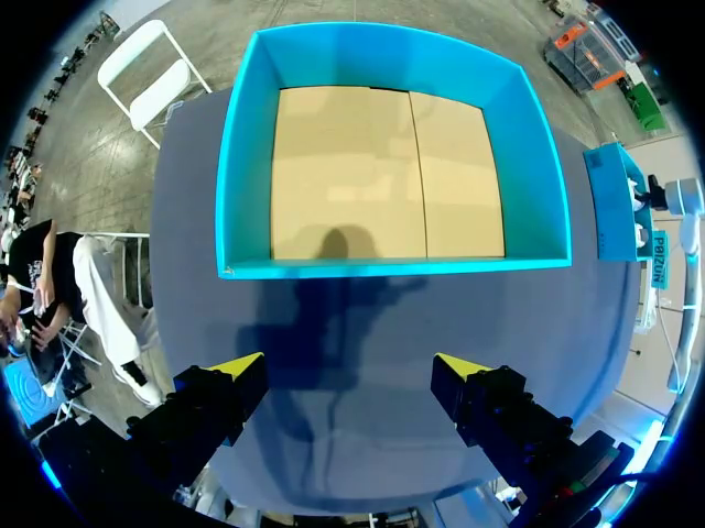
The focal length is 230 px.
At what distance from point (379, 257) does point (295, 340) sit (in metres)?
0.163

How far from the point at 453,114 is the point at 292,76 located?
0.880 feet

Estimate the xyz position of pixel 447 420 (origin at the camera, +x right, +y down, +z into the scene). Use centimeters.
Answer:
(17.9, 28.0, 33.7)

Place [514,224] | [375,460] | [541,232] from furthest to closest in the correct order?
[375,460] > [514,224] > [541,232]

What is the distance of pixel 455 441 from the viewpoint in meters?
0.342

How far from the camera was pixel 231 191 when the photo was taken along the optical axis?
0.173 metres

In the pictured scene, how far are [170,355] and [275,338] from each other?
223mm

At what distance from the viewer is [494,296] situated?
1.071 ft

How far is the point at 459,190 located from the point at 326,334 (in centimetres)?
28.9

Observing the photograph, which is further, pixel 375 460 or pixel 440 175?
pixel 375 460

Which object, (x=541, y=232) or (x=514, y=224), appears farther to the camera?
(x=514, y=224)

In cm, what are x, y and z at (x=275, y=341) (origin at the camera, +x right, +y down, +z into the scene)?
(-10.7, 10.3, 31.0)

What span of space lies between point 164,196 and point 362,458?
1.930 feet

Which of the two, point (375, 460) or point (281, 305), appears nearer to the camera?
point (281, 305)

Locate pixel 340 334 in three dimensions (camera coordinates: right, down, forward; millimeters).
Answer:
(-14, 91, 315)

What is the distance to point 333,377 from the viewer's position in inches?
12.54

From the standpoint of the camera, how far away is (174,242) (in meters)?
0.292

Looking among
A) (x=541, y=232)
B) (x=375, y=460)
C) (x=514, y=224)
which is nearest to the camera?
(x=541, y=232)

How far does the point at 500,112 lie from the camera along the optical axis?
10.20 inches

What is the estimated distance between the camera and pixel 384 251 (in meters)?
0.310

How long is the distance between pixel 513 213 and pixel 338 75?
0.343 m

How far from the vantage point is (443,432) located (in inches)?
13.29

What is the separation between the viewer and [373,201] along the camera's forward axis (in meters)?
0.305
